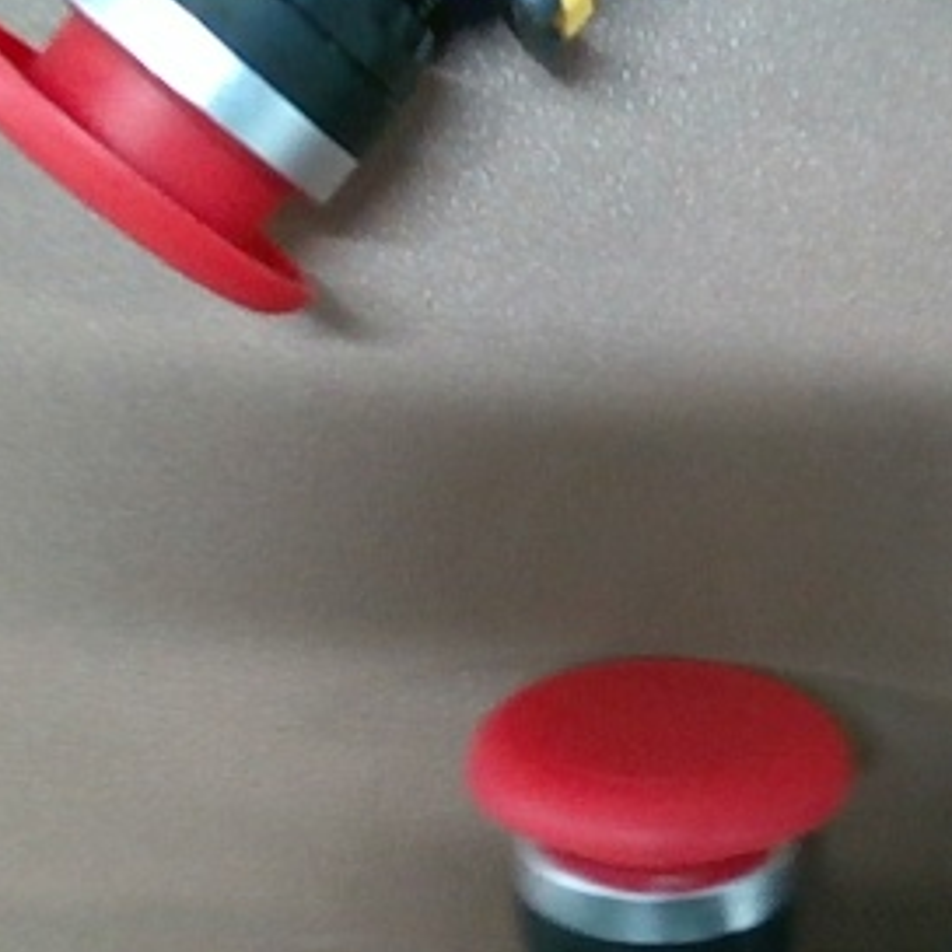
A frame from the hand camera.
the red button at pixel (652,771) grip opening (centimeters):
4
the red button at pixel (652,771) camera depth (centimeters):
14
